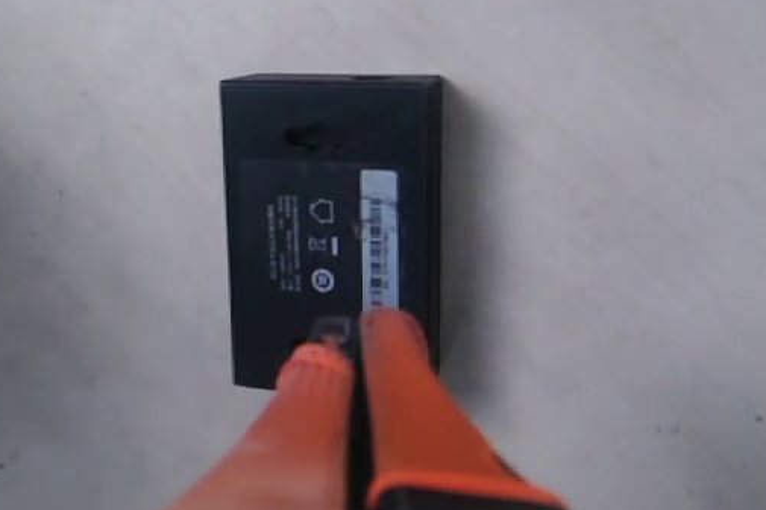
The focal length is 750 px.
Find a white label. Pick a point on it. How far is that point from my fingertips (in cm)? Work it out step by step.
Where the fingertips would meet: pixel (361, 369), depth ≈ 12.0 cm
White label: pixel (378, 185), depth ≈ 17.3 cm
Forward = object depth − fingertip depth = 17.3 − 12.0 = 5.3 cm
Right of the fingertips ≈ 0.4 cm
Down from the fingertips ≈ -2.8 cm
Distance = √(forward² + right² + down²) = √(5.3² + 0.4² + (-2.8)²) = 6.0 cm
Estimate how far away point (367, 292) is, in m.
0.179
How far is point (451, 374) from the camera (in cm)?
20.2
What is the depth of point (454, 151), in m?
0.190
